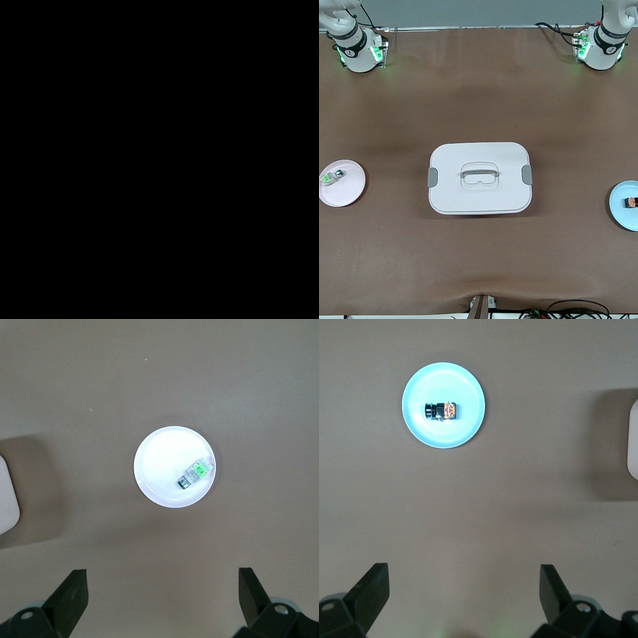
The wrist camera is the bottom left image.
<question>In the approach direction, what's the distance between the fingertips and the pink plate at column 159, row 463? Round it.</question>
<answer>The pink plate at column 159, row 463 is 43 centimetres ahead.</answer>
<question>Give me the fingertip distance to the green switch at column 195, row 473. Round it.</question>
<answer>It's 41 centimetres.</answer>
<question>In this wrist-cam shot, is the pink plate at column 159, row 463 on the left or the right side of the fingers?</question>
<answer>Looks like left.</answer>
